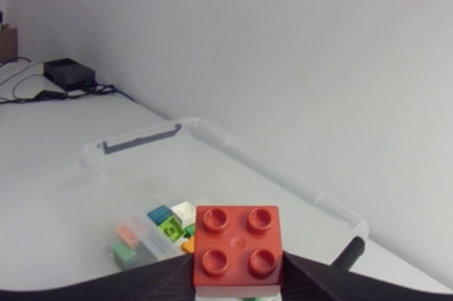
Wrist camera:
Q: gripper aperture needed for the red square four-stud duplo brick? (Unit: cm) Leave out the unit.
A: 3.0
